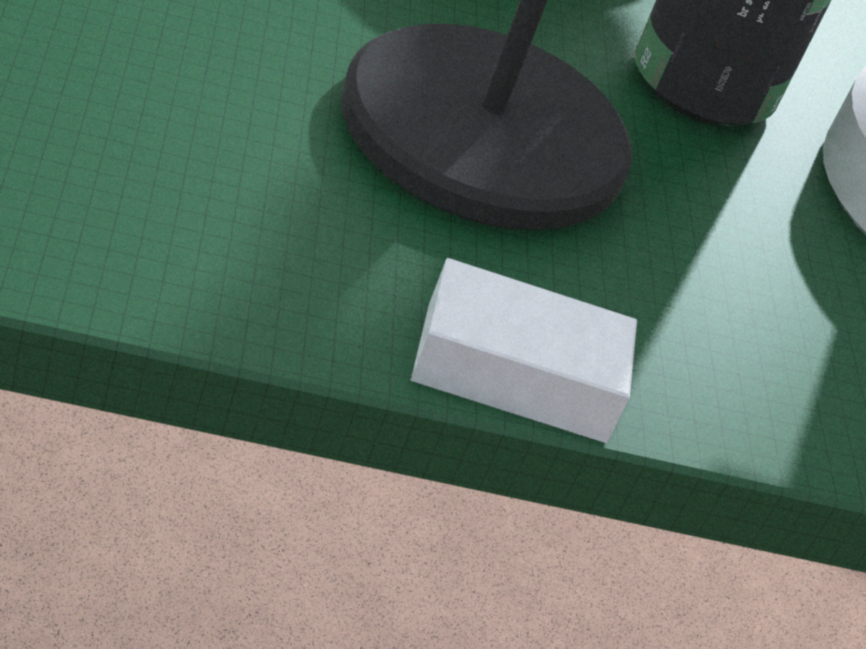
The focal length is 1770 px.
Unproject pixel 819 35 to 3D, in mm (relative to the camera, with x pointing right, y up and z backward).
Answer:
(171, 128, -783)

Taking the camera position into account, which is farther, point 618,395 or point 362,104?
point 362,104

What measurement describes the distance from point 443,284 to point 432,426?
1.75 inches

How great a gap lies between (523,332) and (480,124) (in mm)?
117

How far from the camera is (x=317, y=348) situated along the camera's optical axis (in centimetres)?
54.3

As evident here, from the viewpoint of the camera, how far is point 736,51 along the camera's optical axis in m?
0.673

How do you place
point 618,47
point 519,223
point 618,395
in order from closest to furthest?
point 618,395, point 519,223, point 618,47

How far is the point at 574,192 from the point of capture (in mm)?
618

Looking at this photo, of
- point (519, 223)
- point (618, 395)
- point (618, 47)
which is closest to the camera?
point (618, 395)

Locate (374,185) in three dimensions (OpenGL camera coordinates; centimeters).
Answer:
(-2.0, 4.8, -61.1)

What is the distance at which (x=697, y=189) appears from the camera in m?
0.666

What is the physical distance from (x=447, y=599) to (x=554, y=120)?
1.146 meters

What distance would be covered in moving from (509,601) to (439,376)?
125.1cm

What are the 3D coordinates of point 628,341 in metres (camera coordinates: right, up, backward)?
(0.061, -0.005, -0.553)

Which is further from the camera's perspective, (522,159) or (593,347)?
(522,159)

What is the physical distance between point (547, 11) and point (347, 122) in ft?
0.470

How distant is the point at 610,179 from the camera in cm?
62.9

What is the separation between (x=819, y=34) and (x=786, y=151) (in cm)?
10.4

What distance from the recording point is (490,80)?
655 millimetres

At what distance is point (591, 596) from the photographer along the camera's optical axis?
1797 millimetres

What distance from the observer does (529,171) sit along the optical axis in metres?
0.619

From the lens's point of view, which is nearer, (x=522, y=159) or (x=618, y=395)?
(x=618, y=395)

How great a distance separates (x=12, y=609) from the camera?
1587 mm
